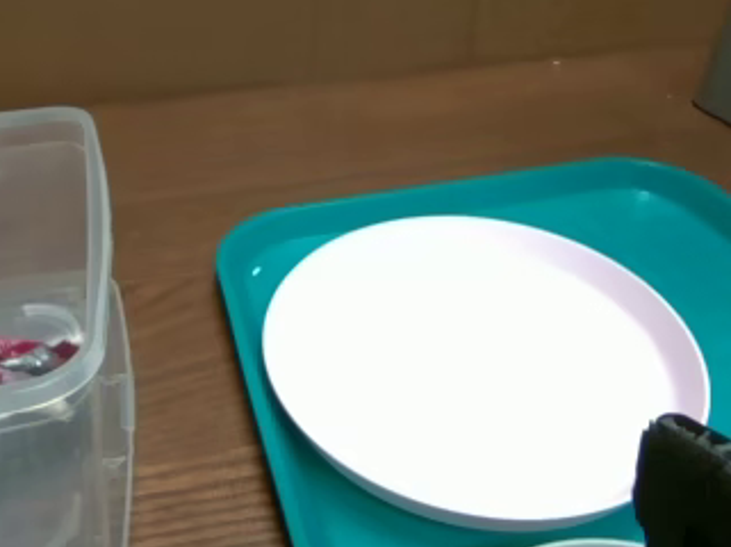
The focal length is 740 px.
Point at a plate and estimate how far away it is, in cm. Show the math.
Position in the image: (479, 358)
Opposite edges: (267, 373), (707, 373)
Span in pixels = 707 - 267 = 440 px
Physical span ≈ 18.2 cm
Depth = focal length · physical span / span in pixels = 740 · 18.2 / 440 = 30.6 cm
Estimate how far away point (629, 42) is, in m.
0.686
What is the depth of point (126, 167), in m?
0.512
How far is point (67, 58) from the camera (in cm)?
58.0
